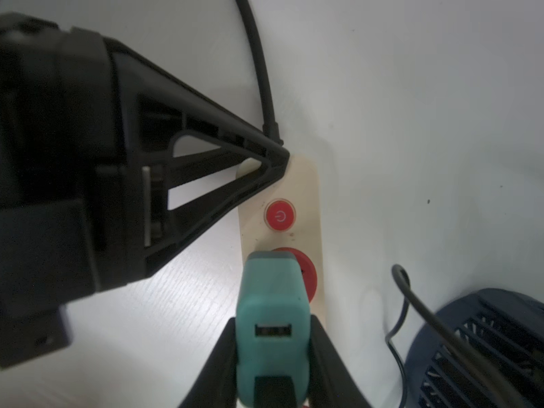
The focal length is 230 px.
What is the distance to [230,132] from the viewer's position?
0.09 m

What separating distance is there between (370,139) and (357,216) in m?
0.05

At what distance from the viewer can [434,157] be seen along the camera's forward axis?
0.16 meters

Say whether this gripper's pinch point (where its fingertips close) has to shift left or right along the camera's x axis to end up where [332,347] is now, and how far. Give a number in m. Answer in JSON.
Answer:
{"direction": "right", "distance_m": 0.020}

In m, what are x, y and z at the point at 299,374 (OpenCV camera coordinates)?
(0.009, 0.051, 0.075)

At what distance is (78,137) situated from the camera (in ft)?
0.19

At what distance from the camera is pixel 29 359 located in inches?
2.63

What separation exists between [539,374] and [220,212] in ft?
0.56

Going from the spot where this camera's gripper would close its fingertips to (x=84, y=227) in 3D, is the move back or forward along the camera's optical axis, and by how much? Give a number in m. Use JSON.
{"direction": "back", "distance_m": 0.033}

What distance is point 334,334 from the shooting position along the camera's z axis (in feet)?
0.55

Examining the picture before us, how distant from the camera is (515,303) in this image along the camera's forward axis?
14.2 cm

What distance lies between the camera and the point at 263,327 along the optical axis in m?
0.07

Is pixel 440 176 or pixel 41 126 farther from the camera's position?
pixel 440 176

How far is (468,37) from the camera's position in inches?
6.03

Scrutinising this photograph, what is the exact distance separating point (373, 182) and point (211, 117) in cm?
12.0

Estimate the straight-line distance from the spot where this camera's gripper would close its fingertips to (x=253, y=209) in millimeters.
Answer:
56

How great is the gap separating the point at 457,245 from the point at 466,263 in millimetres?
14

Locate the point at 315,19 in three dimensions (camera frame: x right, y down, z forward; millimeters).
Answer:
(27, -108, 142)

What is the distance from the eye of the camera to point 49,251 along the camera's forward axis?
5.9 centimetres

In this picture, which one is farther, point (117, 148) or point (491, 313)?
point (491, 313)

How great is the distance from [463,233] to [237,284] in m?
0.16

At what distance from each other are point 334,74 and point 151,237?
13.8 cm

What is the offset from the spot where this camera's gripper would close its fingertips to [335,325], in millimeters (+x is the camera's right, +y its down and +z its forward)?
(46, 32, 70)

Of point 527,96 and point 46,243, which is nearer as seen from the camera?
point 46,243

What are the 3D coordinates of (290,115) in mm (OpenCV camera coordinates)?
(12, -53, 147)

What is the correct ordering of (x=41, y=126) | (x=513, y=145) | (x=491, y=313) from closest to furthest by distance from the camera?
(x=41, y=126)
(x=491, y=313)
(x=513, y=145)

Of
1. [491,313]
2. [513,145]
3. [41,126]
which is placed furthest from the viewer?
[513,145]
